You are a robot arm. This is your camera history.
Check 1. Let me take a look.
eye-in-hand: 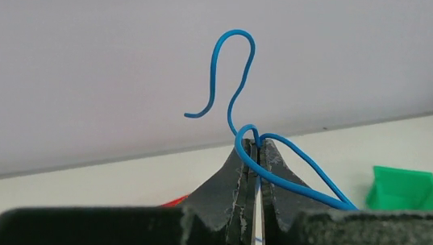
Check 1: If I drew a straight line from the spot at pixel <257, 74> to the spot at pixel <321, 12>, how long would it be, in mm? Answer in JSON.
{"answer_mm": 178}
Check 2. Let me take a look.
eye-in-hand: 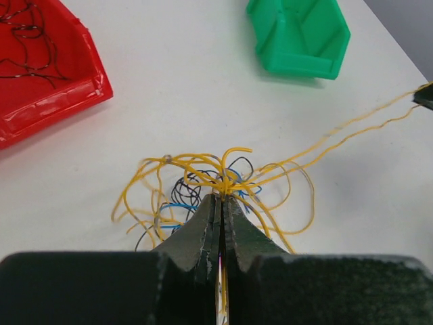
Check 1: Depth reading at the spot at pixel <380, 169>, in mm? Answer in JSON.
{"answer_mm": 655}
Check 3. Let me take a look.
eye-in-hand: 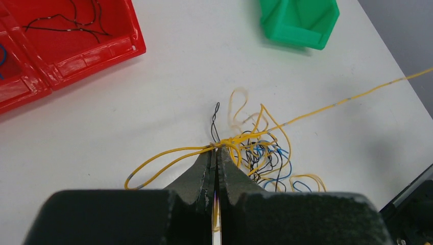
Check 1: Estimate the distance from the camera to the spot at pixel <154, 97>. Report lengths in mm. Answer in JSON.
{"answer_mm": 723}
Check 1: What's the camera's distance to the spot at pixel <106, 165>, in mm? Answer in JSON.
{"answer_mm": 790}
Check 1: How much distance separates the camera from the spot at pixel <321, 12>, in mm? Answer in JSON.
{"answer_mm": 653}
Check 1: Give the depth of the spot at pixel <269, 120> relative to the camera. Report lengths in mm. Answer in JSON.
{"answer_mm": 821}
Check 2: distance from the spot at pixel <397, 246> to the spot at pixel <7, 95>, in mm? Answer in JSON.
{"answer_mm": 504}
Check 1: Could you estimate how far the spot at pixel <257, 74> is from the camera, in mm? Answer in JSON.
{"answer_mm": 727}
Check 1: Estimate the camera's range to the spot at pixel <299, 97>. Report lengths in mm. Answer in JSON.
{"answer_mm": 787}
